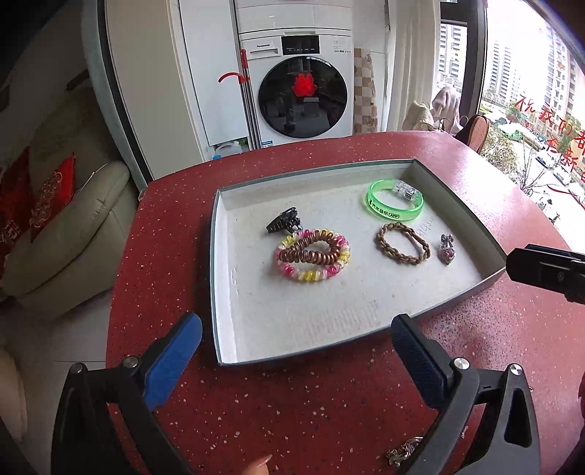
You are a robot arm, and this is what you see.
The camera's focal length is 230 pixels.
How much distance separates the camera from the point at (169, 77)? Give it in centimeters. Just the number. 55.6
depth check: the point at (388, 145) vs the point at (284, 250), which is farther point at (388, 145)
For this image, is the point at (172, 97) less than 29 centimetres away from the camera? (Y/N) N
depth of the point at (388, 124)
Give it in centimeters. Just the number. 114.2
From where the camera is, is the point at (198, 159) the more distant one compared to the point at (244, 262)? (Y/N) Y
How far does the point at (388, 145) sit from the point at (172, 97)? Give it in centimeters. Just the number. 79.1
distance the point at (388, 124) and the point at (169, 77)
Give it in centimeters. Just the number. 120.1
